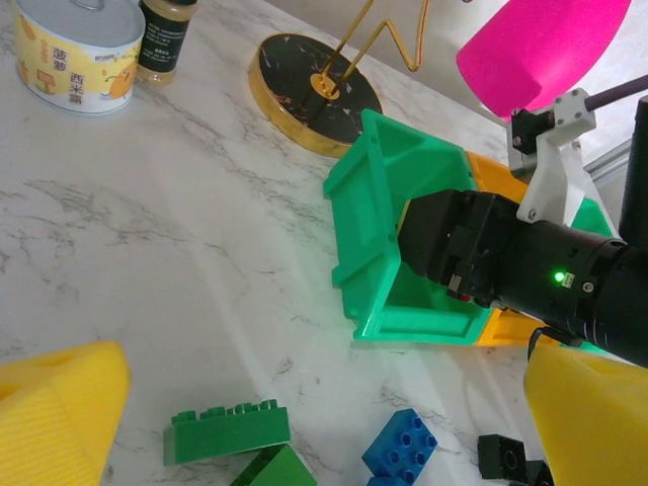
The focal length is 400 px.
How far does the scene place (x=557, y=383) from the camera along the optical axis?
0.086 m

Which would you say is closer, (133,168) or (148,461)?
(148,461)

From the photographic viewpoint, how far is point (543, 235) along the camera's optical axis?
0.218m

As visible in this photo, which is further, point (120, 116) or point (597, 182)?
point (597, 182)

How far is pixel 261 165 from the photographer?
0.350 meters

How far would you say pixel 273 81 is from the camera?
1.241ft

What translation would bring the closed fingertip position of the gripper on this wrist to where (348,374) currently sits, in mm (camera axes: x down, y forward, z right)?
(70, 203, 19)

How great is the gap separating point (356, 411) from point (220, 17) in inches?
15.92

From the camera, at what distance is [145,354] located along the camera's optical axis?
9.24 inches

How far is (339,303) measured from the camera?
0.324 m

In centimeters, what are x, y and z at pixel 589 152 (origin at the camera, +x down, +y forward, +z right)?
(-17.4, 76.8, 52.3)

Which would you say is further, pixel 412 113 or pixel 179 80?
pixel 412 113

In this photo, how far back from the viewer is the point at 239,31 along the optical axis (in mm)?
420

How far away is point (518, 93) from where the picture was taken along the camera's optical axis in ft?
0.949

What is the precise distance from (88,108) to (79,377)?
268 mm

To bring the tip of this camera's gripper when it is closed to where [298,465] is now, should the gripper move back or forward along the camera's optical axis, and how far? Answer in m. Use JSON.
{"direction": "forward", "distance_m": 0.124}

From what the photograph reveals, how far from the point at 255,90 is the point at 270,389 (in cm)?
27.2

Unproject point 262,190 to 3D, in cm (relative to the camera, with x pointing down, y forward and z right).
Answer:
(-4.3, 33.7, -5.1)

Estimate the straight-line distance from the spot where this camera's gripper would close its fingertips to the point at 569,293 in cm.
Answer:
15.8

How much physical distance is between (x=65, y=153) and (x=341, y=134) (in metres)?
0.238

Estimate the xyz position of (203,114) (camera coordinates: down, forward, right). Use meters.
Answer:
(-0.110, 0.343, -0.104)

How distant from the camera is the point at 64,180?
25.8 cm

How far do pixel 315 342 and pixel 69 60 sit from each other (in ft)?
0.817

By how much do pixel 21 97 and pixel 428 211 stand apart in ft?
0.940

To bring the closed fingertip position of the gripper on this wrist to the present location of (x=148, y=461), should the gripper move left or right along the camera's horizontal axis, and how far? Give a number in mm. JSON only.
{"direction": "left", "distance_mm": 95}

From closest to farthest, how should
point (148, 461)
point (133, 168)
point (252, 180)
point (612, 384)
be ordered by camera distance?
1. point (612, 384)
2. point (148, 461)
3. point (133, 168)
4. point (252, 180)

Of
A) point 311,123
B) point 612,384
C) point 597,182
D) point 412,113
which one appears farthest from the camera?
point 597,182
